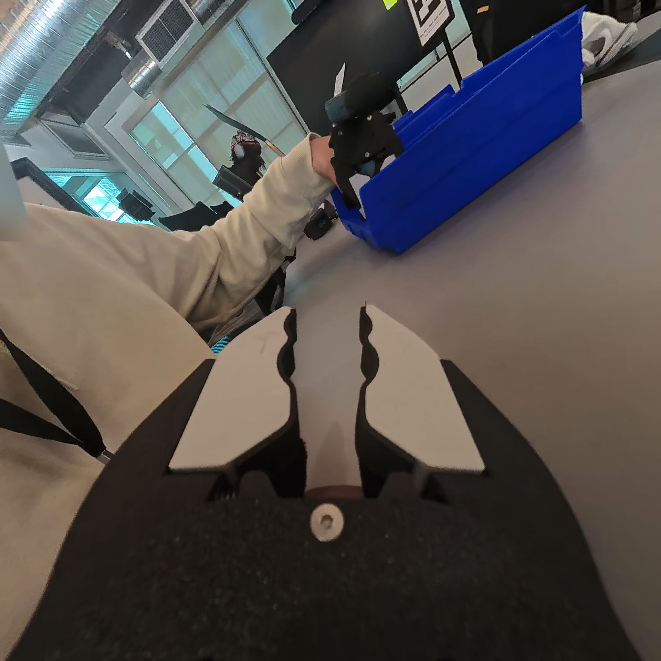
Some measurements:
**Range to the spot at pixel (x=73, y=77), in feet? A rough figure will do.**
11

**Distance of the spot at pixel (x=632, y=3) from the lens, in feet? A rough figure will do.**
5

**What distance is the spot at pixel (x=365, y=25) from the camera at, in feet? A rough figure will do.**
9

